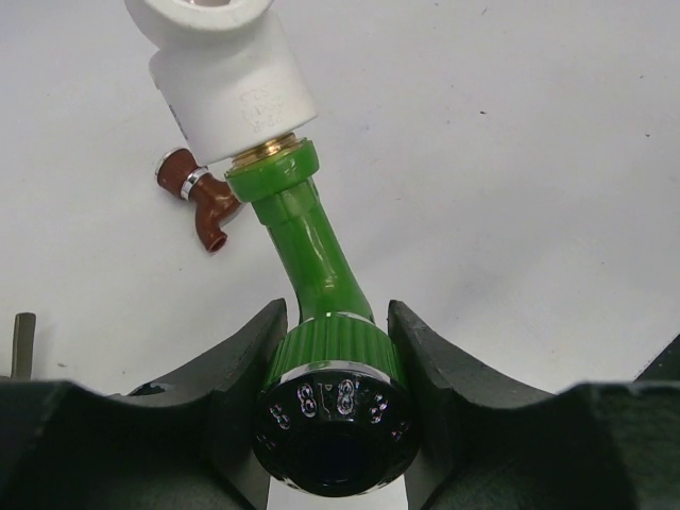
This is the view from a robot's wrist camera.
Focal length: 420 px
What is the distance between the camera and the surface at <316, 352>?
9.7 cm

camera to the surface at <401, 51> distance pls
42.5 cm

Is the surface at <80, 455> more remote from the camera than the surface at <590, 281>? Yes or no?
no

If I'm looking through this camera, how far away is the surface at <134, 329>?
31.5 cm

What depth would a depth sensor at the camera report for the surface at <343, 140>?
38.2 cm

